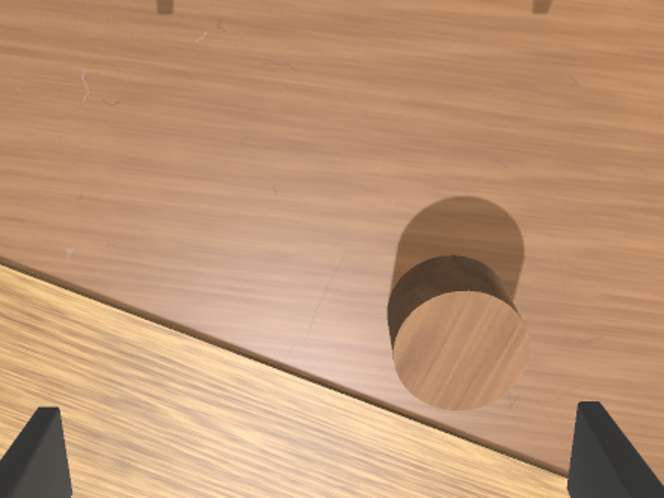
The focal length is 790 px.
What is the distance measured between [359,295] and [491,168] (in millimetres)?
58

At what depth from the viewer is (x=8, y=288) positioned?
25.2 centimetres

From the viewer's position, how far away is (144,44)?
0.227 metres

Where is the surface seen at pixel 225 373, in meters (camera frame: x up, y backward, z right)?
(-0.042, -0.264, -0.036)

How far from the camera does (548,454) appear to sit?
0.915ft

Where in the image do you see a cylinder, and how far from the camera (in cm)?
(456, 334), 23.1 cm

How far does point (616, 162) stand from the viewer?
0.240m

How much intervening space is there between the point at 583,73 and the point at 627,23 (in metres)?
0.017

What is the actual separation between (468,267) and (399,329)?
3.1 centimetres

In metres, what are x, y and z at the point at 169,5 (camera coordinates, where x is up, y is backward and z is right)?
(0.069, -0.223, -0.046)

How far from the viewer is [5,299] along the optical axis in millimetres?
253

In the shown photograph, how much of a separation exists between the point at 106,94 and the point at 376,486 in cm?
16.2

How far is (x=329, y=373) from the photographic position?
26.7cm

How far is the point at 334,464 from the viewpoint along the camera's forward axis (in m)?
0.277

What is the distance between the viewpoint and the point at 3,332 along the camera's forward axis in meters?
0.258
